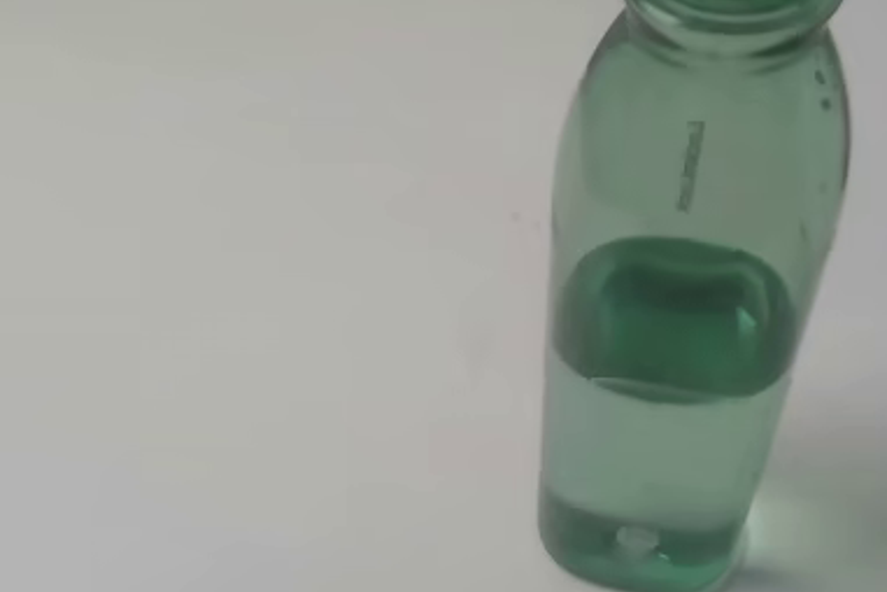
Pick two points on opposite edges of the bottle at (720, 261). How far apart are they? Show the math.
Physical size ≈ 6.3 cm
Endpoints: (551, 252), (821, 267)
Size in pixels = √((821 − 551)² + (267 − 252)²) = 270 px
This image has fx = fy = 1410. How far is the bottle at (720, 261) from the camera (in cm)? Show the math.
Distance from the camera = focal length × physical size ÷ size in pixels = 1410 × 6.3 ÷ 270 = 32.9 cm
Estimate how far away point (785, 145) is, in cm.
31.0
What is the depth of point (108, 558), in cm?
46.3
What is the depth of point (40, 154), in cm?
59.5
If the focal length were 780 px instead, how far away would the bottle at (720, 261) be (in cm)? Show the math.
Distance from the camera = focal length × physical size ÷ size in pixels = 780 × 6.3 ÷ 270 = 18.2 cm
